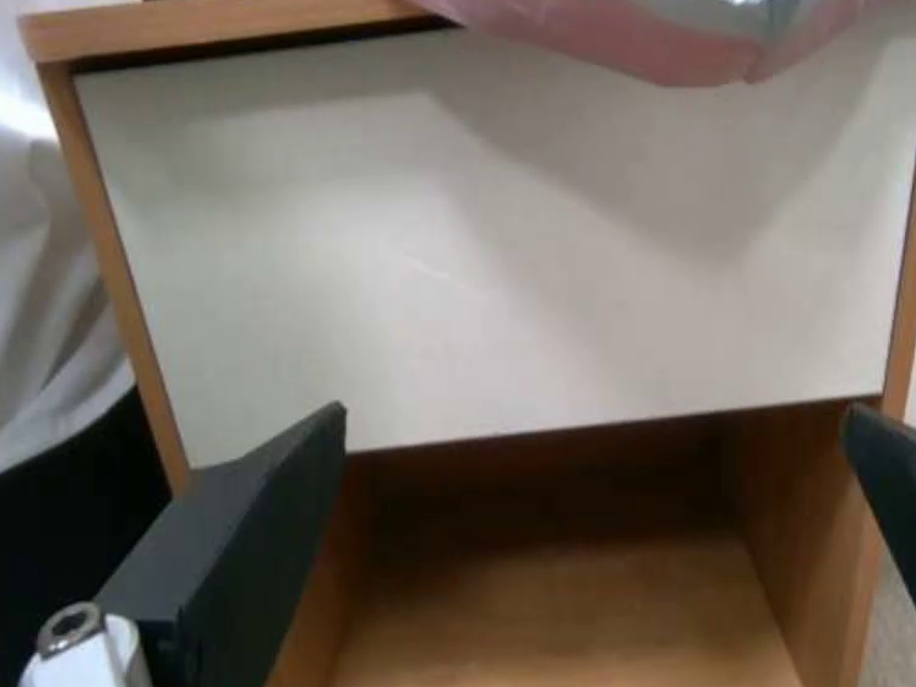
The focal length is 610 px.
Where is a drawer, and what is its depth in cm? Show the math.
Position in the image: (458, 234)
Opposite edges: (132, 272), (910, 184)
Apparent size = sqrt((910 - 132)**2 + (272 - 184)**2) = 783 px
Physical size ~ 35.0 cm
Distance = focal length * physical size / apparent size = 610 * 35.0 / 783 = 27.3 cm
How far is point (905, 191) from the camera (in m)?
0.267
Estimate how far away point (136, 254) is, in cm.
26.8
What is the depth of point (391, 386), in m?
0.292
